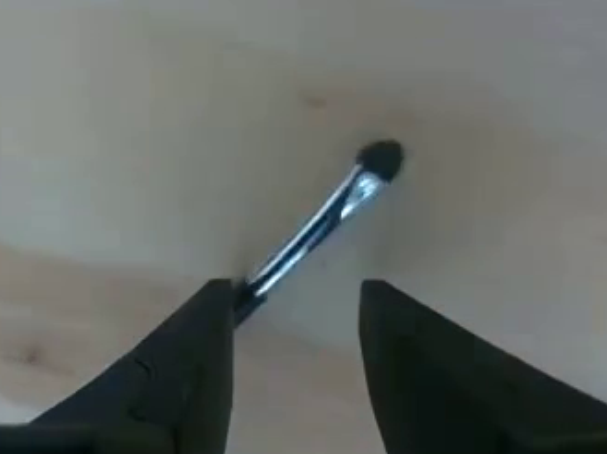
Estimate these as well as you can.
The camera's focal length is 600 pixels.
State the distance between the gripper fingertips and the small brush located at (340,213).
1.7 centimetres

